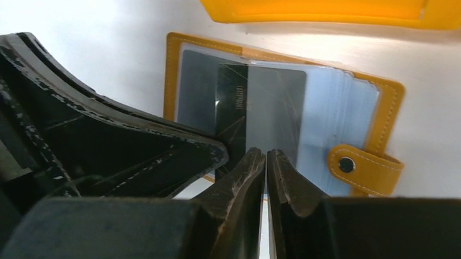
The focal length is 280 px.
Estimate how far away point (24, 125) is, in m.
0.111
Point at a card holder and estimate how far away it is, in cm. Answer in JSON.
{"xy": [320, 108], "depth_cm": 16.8}
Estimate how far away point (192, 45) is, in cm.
19.5
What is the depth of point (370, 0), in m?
0.117
